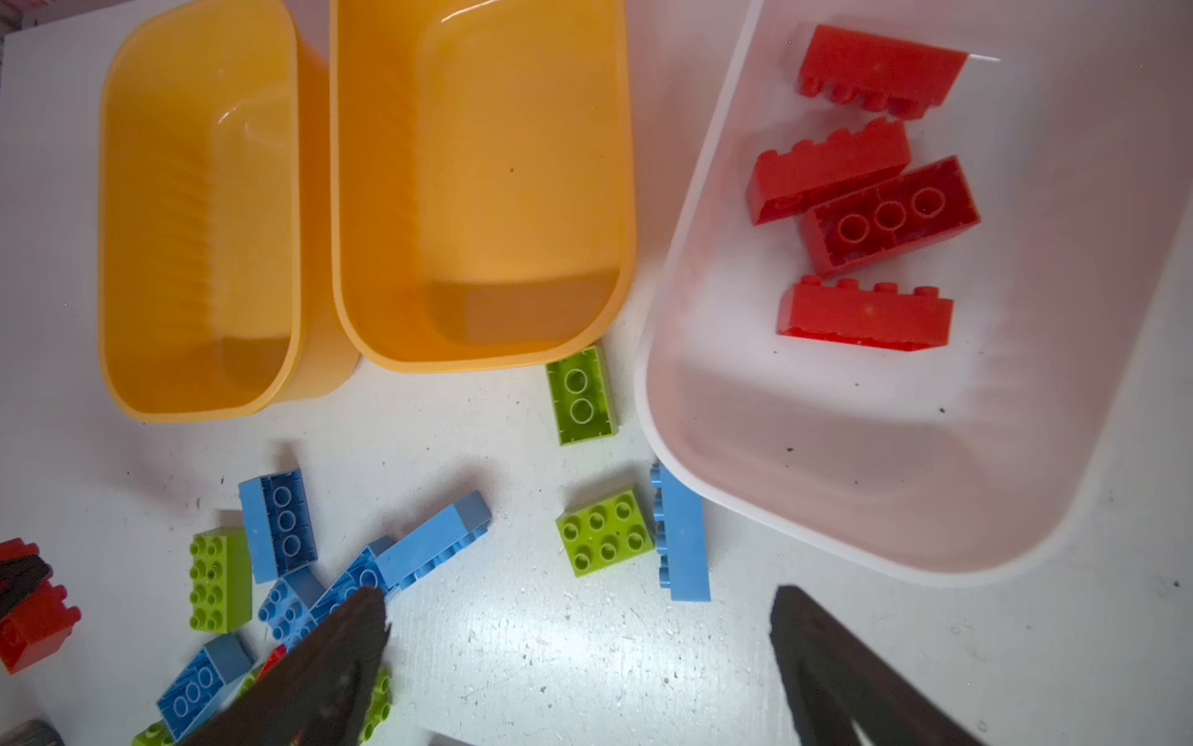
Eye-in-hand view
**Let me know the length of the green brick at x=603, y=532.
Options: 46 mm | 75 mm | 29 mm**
46 mm

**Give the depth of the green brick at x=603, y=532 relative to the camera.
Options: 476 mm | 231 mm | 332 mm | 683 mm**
231 mm

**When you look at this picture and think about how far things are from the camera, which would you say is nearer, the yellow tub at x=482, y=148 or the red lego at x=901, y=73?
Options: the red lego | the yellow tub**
the red lego

